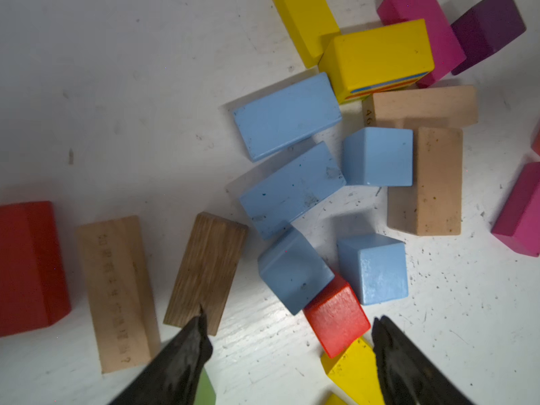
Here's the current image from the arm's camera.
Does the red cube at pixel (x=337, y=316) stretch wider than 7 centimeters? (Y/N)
N.

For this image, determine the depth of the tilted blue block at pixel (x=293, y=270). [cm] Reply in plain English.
Its depth is about 11.9 centimeters.

